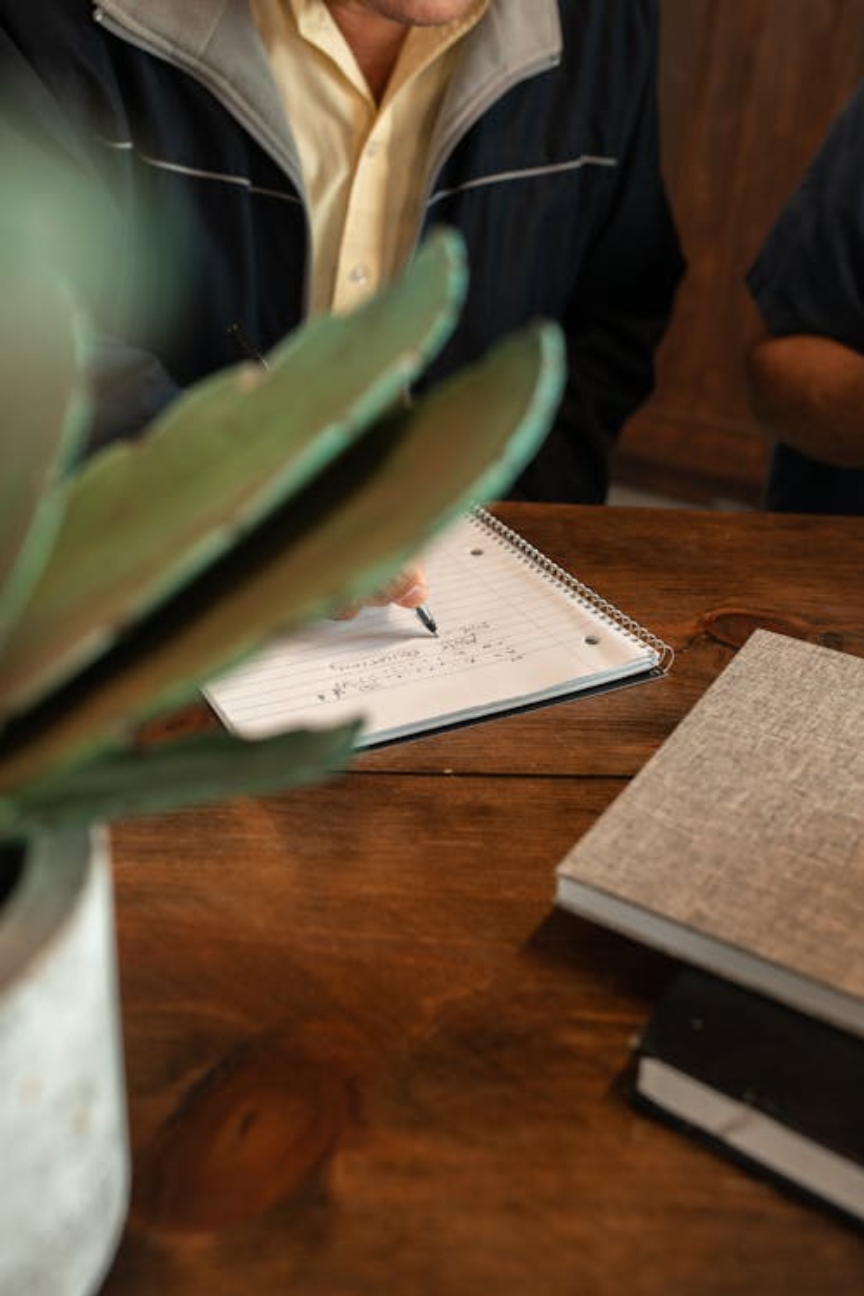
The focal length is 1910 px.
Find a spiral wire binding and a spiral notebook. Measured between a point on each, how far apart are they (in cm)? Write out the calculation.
Spiral wire binding: at (578, 588), depth ≈ 94.5 cm
Spiral notebook: at (455, 664), depth ≈ 87.0 cm
Difference in the image plane ≈ 7.2 cm
Depth difference = 94.5 − 87.0 = 7.5 cm
Total distance = √(difference in the image plane² + depth difference²) = √(7.2² + 7.5²) = 10.4 cm
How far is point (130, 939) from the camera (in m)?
0.719
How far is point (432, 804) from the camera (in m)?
0.788
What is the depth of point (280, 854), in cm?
75.7
